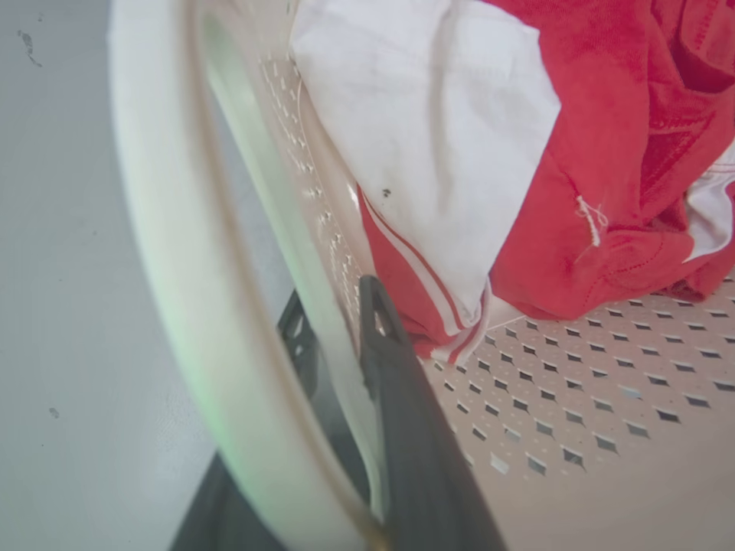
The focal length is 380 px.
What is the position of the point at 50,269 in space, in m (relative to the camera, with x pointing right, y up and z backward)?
(-0.211, 0.004, -0.237)

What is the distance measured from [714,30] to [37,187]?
0.408 metres

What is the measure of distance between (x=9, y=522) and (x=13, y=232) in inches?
8.71

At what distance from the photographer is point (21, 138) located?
22.2 centimetres

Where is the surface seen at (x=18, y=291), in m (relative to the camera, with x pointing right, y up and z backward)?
(-0.232, -0.011, -0.234)

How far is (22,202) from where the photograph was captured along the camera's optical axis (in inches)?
8.92

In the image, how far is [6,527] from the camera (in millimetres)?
261

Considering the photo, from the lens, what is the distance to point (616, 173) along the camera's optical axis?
197mm

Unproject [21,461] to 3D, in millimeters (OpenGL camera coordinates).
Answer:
(-249, -135, -254)

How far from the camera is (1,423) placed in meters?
0.246

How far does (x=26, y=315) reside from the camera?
238 millimetres

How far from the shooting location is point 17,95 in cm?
21.8

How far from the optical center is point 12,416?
0.247m

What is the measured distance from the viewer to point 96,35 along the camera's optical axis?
219mm
